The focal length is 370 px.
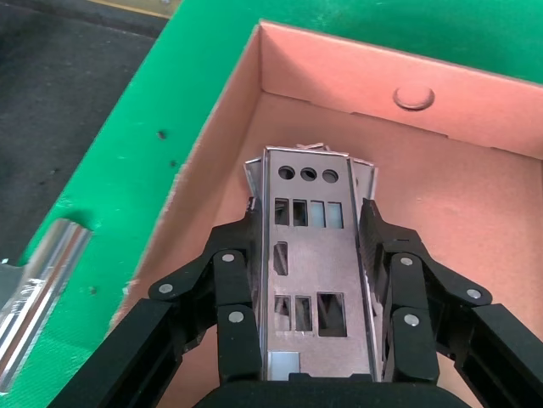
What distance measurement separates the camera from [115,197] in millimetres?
276

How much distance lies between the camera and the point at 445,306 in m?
0.108

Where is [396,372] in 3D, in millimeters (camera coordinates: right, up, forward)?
(28, -38, 81)

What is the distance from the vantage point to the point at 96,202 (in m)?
0.274

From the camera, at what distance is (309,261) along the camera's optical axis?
0.520ft

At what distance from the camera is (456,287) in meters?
0.107

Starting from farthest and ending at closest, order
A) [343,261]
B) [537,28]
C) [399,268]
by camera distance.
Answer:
1. [537,28]
2. [343,261]
3. [399,268]

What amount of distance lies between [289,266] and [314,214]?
0.031 meters

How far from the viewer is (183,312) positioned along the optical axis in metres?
0.109

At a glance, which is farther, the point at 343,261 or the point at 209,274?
the point at 343,261

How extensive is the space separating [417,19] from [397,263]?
1.097 feet

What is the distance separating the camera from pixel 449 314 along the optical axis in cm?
10.8

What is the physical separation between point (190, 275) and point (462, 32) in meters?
0.370

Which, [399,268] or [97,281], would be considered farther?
[97,281]

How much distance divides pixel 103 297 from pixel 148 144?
0.388 feet

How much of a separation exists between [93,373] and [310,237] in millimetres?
104

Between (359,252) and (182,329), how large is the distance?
0.278 ft

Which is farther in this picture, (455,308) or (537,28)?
(537,28)

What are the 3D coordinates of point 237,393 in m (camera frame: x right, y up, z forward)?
(-0.007, -0.036, 0.071)

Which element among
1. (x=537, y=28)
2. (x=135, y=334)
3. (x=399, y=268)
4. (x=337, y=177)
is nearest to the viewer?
(x=135, y=334)

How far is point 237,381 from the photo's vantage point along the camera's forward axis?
0.266 ft

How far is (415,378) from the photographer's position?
0.256 feet

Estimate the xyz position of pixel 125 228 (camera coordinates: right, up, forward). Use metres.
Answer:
(-0.102, -0.017, 0.266)
